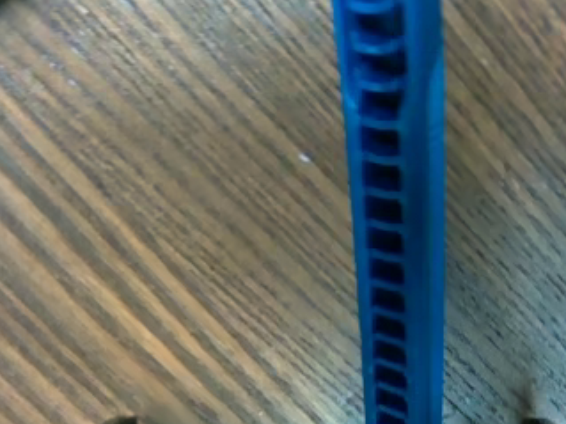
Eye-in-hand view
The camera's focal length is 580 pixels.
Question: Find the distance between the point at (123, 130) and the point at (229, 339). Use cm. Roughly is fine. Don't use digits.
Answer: four centimetres

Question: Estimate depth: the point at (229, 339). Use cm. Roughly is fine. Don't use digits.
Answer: ten centimetres

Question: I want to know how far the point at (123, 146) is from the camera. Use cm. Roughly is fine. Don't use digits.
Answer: nine centimetres

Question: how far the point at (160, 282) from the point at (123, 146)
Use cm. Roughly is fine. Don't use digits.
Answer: two centimetres

